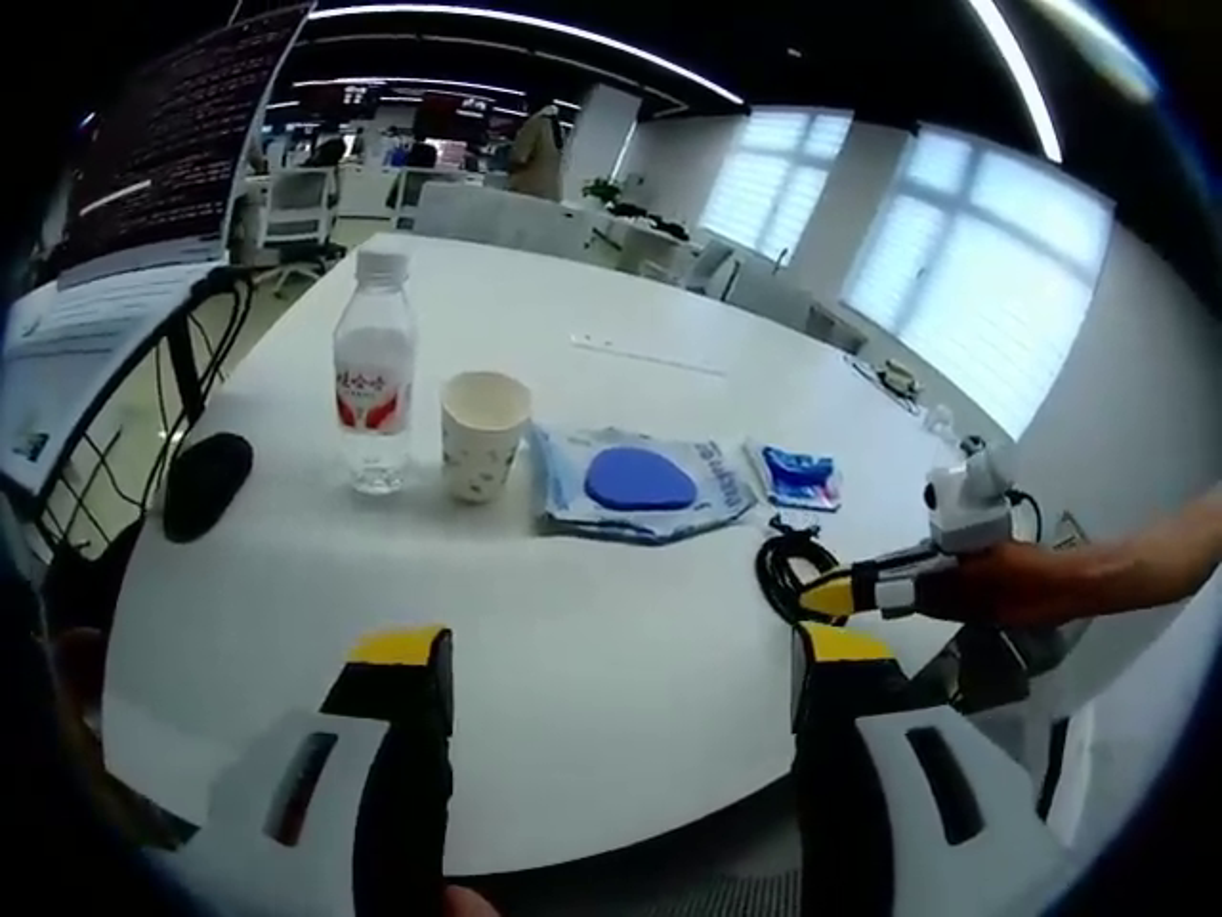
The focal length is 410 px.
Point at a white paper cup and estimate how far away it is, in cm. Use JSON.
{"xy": [485, 405], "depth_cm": 25.9}
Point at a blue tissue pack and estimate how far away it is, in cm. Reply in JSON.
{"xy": [617, 486], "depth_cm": 34.2}
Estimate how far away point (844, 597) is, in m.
0.26
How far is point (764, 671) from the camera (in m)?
0.25
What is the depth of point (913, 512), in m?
0.56
